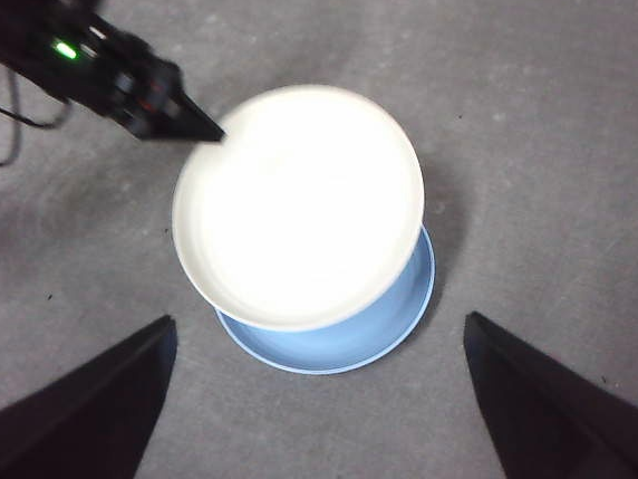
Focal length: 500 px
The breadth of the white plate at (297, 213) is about 8 in.
